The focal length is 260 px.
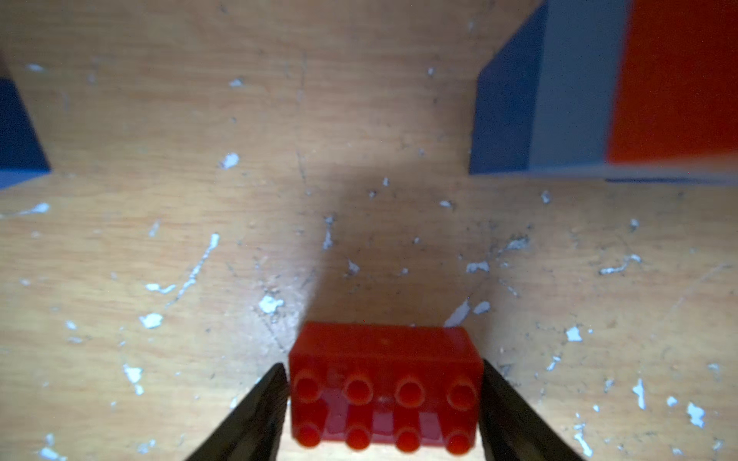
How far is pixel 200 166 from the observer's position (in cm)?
9.3

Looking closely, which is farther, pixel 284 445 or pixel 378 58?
pixel 284 445

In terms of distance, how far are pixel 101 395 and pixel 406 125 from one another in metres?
0.162

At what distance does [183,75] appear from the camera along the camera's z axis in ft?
0.291

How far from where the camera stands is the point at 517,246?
0.094 m

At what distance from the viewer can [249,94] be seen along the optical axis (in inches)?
3.50

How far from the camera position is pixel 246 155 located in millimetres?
92

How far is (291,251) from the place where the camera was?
0.097m

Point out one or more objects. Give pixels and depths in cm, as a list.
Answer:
- table (160, 239): 9.8 cm

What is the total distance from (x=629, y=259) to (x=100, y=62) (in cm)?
19.7

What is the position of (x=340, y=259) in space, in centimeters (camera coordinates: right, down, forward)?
(-1.2, 1.1, 9.7)

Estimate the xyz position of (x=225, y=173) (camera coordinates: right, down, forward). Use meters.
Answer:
(-0.054, -0.019, 0.093)

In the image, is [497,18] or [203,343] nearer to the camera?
[497,18]

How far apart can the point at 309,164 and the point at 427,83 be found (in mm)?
48

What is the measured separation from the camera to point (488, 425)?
8.5 centimetres

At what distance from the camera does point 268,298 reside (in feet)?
0.328

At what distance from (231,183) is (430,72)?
0.257 ft

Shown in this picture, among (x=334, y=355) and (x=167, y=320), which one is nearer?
(x=334, y=355)
